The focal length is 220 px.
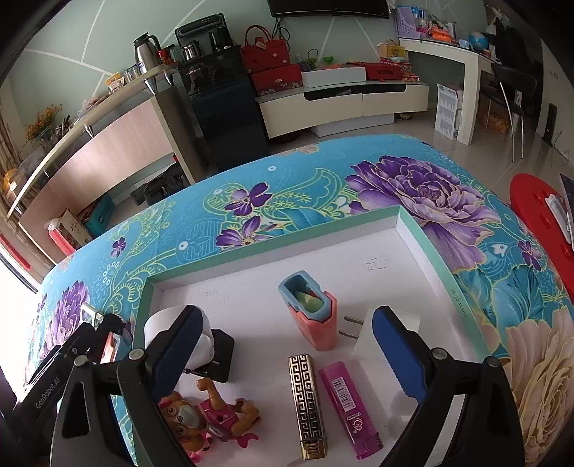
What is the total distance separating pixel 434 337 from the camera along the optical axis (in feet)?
0.459

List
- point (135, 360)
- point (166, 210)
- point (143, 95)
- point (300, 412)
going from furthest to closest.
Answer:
point (143, 95) → point (166, 210) → point (300, 412) → point (135, 360)

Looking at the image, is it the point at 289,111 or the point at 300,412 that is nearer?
the point at 300,412

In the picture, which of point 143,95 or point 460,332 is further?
point 143,95

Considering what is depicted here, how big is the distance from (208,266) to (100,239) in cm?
33.8

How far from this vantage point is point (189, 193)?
0.344 meters

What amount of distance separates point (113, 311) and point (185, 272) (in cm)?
15.0

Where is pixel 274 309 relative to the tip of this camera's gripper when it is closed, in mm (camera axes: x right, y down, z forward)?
(-11, 19, 64)

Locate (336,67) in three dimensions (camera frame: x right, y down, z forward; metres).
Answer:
(0.317, -1.121, 1.008)

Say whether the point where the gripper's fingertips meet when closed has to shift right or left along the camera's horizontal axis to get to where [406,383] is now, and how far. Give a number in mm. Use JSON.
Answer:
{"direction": "right", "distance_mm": 47}

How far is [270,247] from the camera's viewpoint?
0.215 metres

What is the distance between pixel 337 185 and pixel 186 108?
1.347m

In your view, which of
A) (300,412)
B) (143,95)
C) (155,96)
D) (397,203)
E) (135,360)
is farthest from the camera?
(143,95)

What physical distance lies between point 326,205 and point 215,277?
0.155m

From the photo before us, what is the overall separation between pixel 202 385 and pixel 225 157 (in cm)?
122.5

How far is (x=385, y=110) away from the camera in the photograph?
3.898 feet

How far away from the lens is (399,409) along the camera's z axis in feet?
0.372

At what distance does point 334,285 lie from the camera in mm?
195

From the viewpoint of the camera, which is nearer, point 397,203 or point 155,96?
point 397,203

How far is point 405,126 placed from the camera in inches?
50.81

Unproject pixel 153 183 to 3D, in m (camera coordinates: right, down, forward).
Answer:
(-0.636, -0.307, 0.883)

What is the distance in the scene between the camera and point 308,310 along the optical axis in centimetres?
12.0

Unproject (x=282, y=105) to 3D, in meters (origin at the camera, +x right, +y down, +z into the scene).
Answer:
(-0.021, -0.787, 1.037)

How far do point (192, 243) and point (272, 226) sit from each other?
0.359 feet

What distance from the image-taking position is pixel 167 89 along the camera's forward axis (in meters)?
0.756

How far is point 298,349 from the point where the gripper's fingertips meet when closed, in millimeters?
59

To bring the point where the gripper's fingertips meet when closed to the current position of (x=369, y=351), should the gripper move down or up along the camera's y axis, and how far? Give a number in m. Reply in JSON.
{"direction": "down", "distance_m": 0.034}
